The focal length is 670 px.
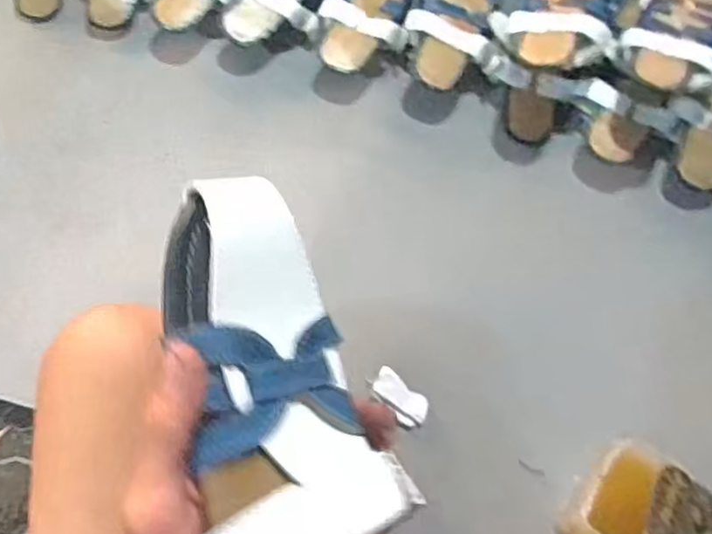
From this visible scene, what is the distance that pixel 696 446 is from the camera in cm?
75.2

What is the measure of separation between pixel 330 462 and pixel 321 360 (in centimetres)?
4.4

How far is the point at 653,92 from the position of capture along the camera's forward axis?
822 millimetres

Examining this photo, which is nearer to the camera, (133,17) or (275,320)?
(275,320)

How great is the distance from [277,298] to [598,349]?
1.890ft

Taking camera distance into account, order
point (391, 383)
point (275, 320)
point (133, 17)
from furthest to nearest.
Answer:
point (133, 17)
point (391, 383)
point (275, 320)

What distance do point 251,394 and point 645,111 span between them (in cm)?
70.3

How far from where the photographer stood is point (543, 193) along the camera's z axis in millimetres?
816

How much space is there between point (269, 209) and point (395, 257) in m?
0.533

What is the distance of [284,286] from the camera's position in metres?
0.294

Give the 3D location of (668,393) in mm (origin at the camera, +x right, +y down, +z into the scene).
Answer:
(299, 124, 761)

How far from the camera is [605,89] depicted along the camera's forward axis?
2.728 ft

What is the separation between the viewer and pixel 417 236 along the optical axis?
0.822 meters

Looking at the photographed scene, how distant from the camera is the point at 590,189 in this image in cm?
82.5

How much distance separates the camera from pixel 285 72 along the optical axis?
32.98 inches

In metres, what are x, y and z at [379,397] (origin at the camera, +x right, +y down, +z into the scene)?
(0.015, 0.119, 0.641)

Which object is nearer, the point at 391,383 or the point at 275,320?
the point at 275,320

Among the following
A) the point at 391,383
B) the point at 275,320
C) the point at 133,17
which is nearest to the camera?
the point at 275,320

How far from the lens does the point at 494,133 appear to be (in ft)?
2.733

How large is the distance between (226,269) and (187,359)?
4.2 centimetres

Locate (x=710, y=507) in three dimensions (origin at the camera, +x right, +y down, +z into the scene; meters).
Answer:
(0.272, 0.191, 0.620)

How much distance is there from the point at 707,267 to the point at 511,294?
0.199 meters

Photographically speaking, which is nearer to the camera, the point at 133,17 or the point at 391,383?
the point at 391,383
